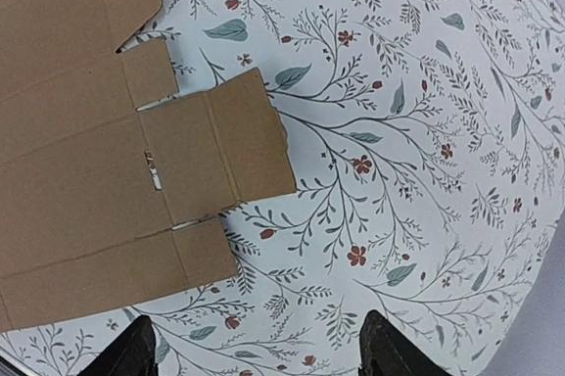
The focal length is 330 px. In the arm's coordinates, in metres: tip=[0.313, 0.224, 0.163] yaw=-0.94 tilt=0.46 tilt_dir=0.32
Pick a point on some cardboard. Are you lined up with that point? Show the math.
Cardboard: at (61, 229)
Going straight down, the gripper lands at: (226, 231)
Error right in the image ≈ -0.133 m
Error up in the image ≈ 0.003 m
Image right, in the arm's axes = (cos(yaw), sin(yaw)) = (cos(-0.94), sin(-0.94)) = (0.590, -0.808)
Image up, in the arm's axes = (-sin(yaw), cos(yaw)) = (0.808, 0.590)
Move = error right × image right + error up × image up = -0.133 × (0.590, -0.808) + 0.003 × (0.808, 0.590) = (-0.076, 0.109) m
Goal = tip + move = (0.313, 0.224) + (-0.076, 0.109) = (0.237, 0.333) m
Distance to move = √((-0.076)² + 0.109²) = 0.133 m
Lined up (within 0.02 m)? 0.133 ≥ 0.02, so no
